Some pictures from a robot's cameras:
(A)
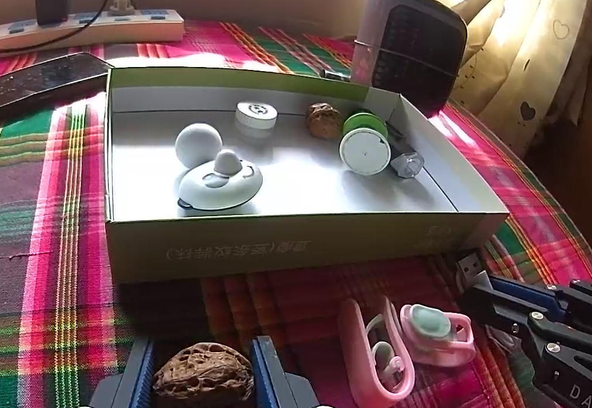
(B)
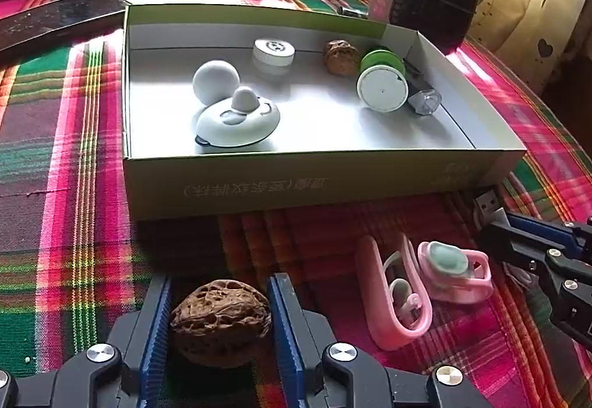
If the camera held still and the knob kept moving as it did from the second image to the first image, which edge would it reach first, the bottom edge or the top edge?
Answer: The bottom edge.
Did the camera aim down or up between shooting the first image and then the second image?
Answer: Down.
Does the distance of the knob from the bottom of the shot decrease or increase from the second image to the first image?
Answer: Decrease.
